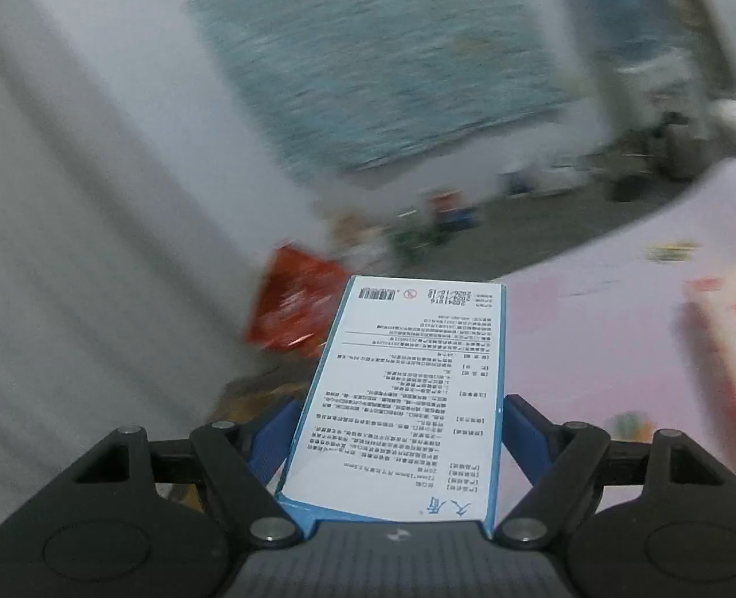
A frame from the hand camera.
Along the viewing direction, how far away is the point at x=340, y=85? In meters, please.
Answer:
1.60 metres
Estimate depth: the point at x=370, y=319. In meters, please.
Answer:
0.14 metres
From the camera's point of view, which is nearer: the point at x=492, y=119 or the point at x=586, y=268?
Answer:
The point at x=586, y=268
